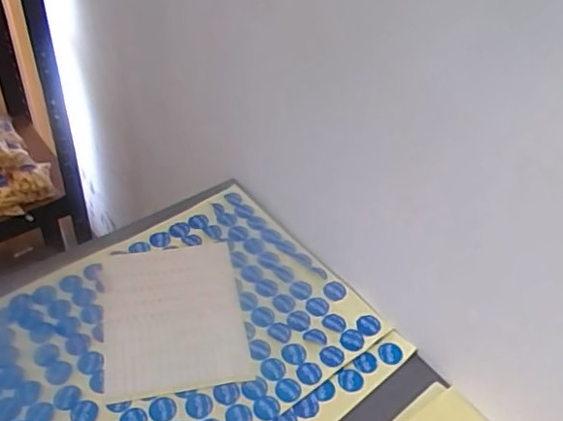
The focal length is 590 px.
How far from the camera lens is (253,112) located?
4.305 ft

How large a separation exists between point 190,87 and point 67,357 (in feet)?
2.42

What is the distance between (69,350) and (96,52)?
2.419 ft

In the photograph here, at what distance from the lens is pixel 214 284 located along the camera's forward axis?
739 millimetres

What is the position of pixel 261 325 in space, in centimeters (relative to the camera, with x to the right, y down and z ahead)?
(-2.4, 13.8, 70.1)

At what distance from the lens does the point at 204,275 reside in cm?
74.9

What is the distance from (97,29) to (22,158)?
0.30 m

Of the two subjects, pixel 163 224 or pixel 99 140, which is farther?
pixel 99 140

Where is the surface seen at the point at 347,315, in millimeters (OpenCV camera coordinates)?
(81, 128, 716)

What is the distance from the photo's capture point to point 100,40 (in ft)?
3.81

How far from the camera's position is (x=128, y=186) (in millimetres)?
1451

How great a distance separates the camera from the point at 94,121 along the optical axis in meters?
1.34

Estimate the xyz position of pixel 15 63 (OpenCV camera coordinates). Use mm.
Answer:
(-472, -261, 1035)

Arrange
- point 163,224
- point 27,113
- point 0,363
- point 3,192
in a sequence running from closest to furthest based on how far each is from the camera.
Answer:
1. point 0,363
2. point 163,224
3. point 3,192
4. point 27,113

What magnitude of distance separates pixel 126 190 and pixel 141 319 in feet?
2.67

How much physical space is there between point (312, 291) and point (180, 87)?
0.68 metres

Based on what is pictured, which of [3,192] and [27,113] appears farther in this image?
[27,113]

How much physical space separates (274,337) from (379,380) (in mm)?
129

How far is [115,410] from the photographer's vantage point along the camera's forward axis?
61.0 cm

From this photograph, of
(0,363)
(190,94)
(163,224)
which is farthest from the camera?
(190,94)

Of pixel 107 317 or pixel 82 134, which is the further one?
pixel 82 134

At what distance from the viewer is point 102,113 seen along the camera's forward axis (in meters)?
1.33

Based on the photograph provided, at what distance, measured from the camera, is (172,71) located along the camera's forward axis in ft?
3.99
